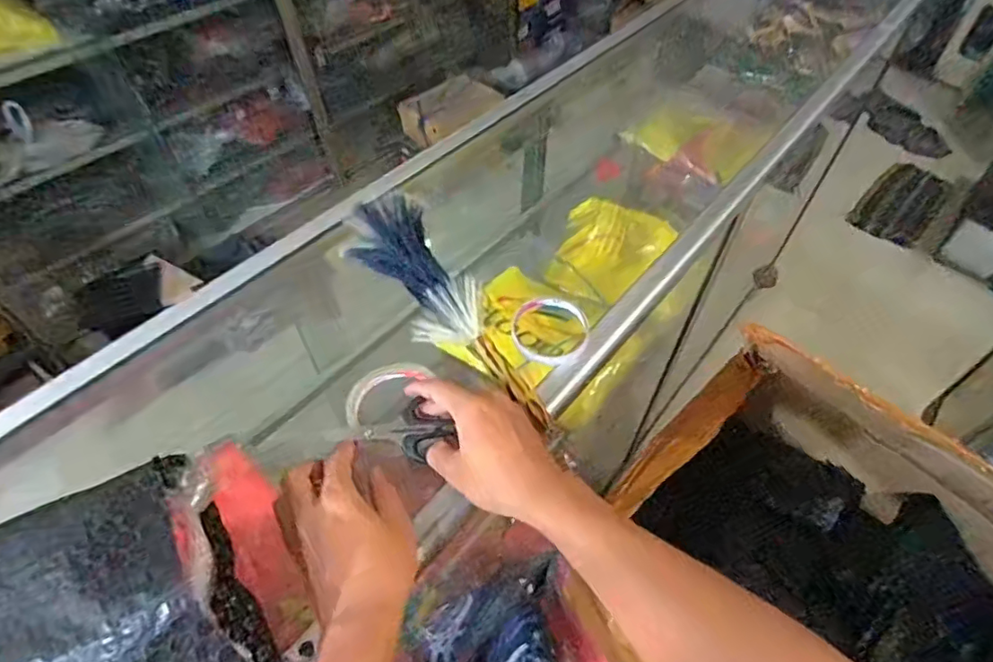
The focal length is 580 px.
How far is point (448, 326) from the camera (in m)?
0.555
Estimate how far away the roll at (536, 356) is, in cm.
60.9
